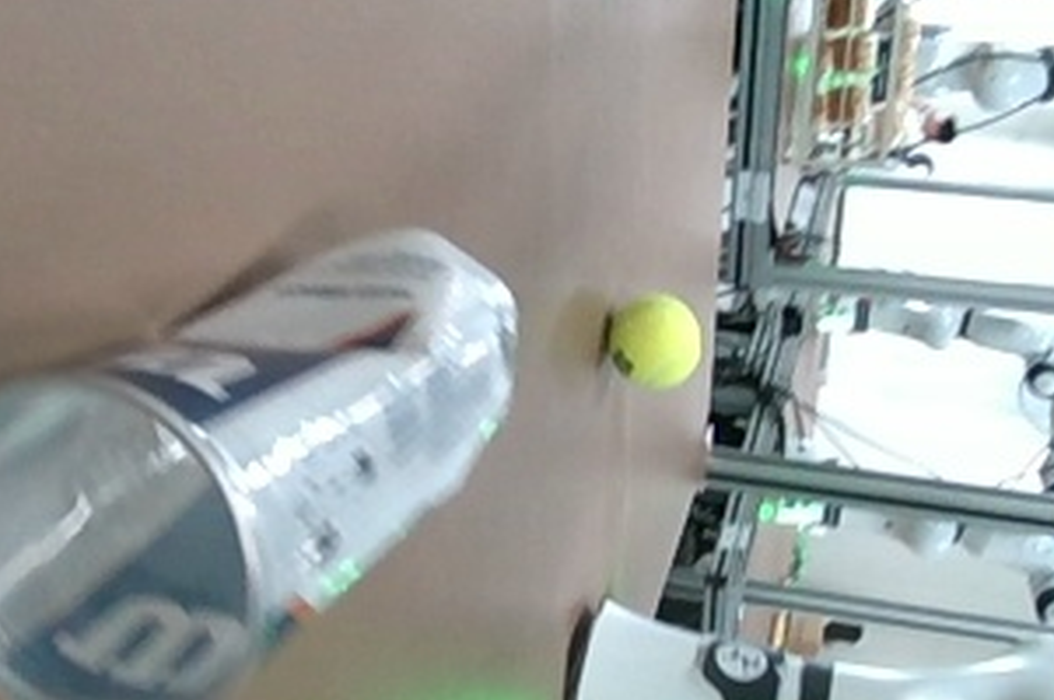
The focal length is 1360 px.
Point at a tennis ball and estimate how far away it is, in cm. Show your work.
Pixel: (656, 330)
Edge pixels: (653, 295), (653, 386)
Span in pixels = 386 − 295 = 91 px
True span ≈ 6.5 cm
Depth = focal length × true span / span in pixels = 1360 × 6.5 / 91 = 97.1 cm
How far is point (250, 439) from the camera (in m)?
0.267
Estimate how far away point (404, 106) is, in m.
0.523
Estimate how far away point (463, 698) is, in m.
0.705
